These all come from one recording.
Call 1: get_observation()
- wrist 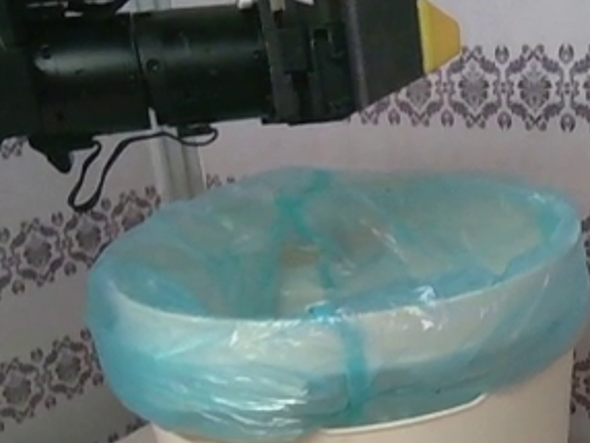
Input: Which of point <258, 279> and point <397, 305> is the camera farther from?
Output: point <258, 279>
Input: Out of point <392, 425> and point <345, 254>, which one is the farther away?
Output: point <345, 254>
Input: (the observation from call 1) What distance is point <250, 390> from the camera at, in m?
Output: 0.349
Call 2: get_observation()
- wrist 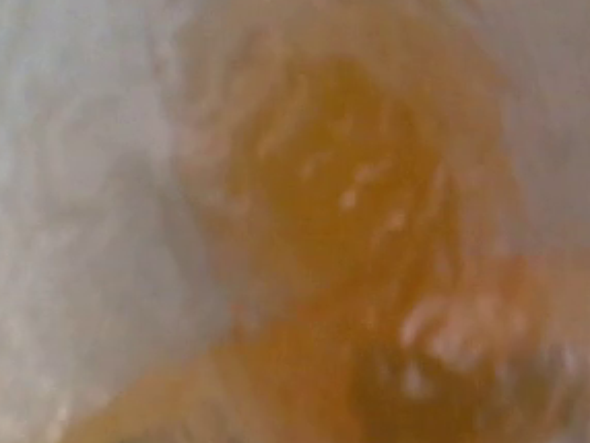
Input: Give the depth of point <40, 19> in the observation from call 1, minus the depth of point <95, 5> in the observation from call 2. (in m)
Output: 0.290
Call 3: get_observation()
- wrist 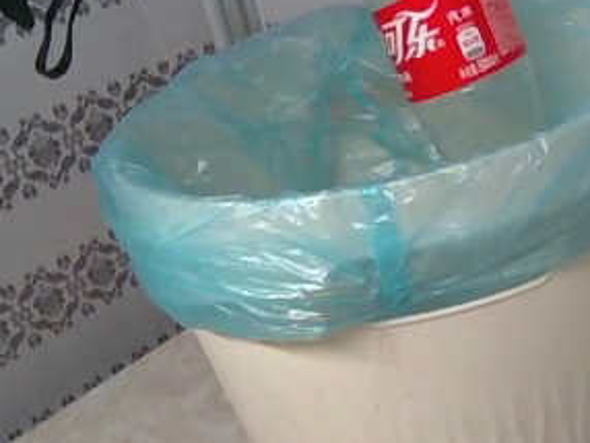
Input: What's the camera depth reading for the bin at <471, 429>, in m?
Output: 0.322
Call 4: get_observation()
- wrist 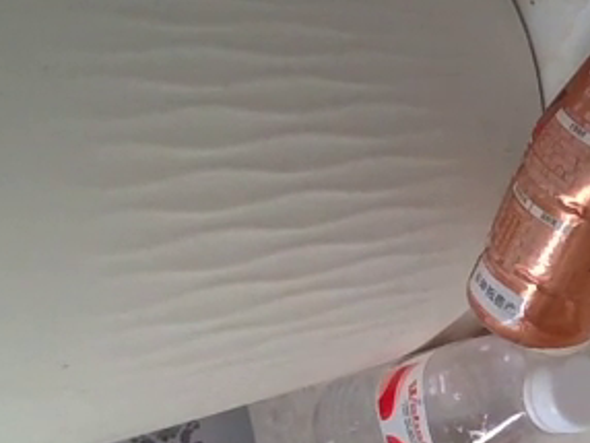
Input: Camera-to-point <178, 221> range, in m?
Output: 0.283
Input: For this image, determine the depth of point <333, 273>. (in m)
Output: 0.318
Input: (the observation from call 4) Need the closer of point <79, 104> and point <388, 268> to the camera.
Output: point <79, 104>
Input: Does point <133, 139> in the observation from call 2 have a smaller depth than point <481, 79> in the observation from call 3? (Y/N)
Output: Y
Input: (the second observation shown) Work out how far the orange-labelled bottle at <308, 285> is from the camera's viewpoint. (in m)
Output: 0.091
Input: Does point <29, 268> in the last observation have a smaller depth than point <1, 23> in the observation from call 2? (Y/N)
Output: N
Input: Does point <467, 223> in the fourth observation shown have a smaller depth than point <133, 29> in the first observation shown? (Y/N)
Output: Y
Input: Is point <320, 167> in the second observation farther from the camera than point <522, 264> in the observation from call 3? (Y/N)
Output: N
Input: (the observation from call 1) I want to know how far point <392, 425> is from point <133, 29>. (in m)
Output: 0.215
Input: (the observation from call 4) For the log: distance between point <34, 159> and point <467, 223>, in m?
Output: 0.170
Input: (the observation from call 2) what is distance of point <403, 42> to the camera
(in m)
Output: 0.090
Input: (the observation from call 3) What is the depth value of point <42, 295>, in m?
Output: 0.837
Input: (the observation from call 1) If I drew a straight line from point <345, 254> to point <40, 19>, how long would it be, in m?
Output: 0.257
